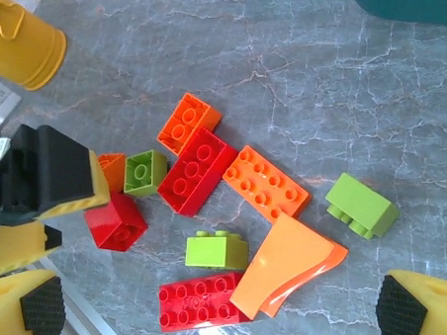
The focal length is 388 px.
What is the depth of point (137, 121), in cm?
38.2
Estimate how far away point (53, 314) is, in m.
0.09
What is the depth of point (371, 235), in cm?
21.8
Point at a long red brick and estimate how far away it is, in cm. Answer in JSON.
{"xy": [201, 299], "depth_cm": 26.0}
